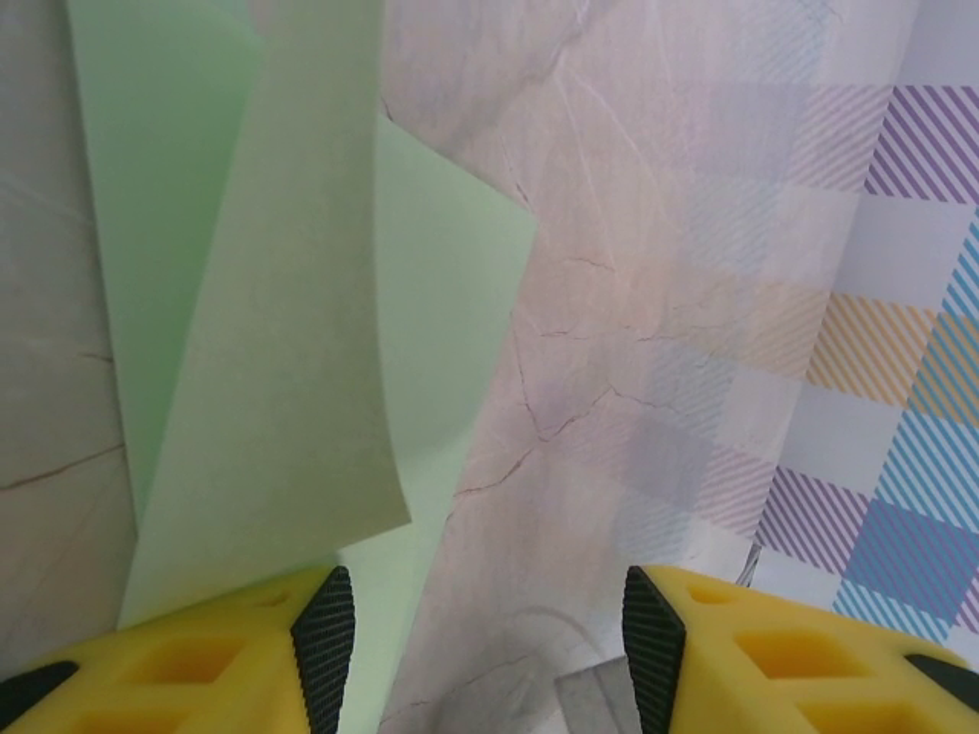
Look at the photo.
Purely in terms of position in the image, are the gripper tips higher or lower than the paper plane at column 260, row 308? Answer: lower
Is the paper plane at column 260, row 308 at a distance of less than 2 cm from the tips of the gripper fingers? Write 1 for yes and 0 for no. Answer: 0
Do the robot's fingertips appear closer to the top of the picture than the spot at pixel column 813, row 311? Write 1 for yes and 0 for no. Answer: 0
